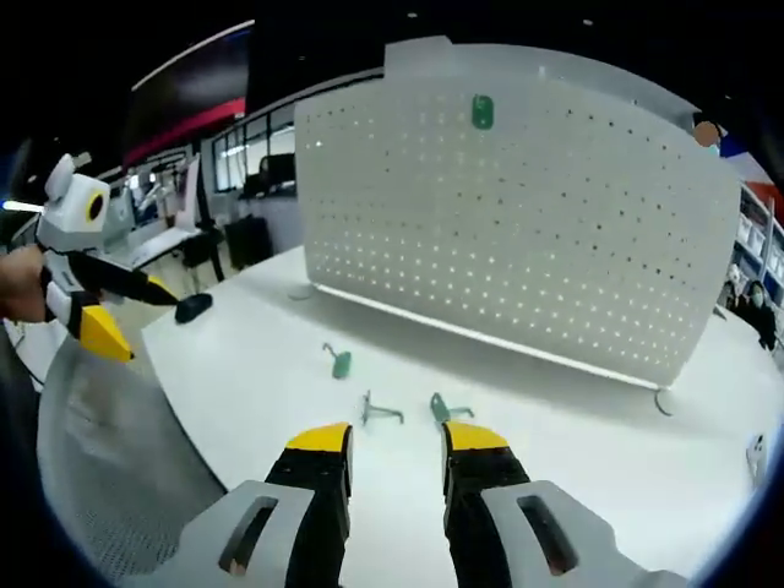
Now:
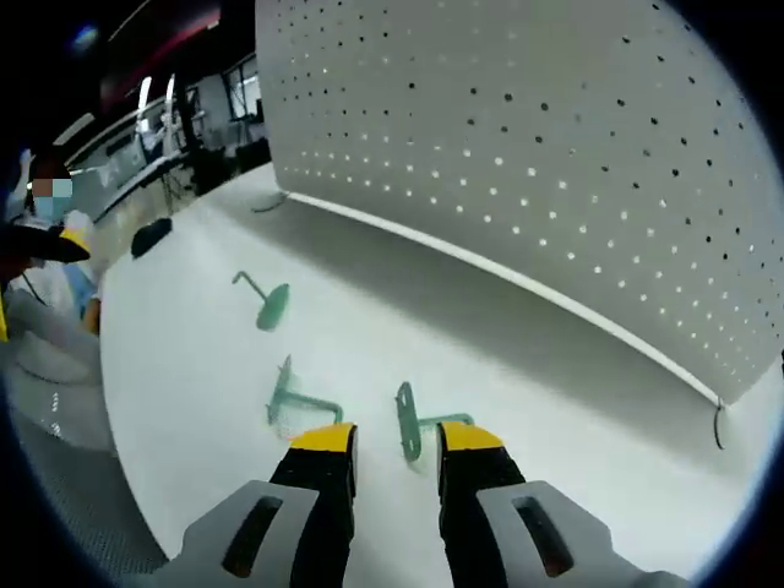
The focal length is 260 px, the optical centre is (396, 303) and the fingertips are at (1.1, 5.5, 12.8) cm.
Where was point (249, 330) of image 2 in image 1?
[326, 380]
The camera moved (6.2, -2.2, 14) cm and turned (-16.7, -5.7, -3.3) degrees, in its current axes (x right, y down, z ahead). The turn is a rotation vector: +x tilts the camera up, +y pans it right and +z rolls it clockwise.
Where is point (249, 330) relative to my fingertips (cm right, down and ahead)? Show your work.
Same point in image 1: (326, 380)
Lens distortion: too large to triangulate
Estimated depth ~ 18.3 cm
Right of the camera ~ -11.8 cm
Down from the camera ~ 2.1 cm
From the fingertips = (right, down, depth) - fingertips = (-11.8, 2.1, 18.3) - (1.1, 5.5, 12.8) = (-12.9, -3.4, 5.5) cm
Would the fingertips close on that exact spot? no
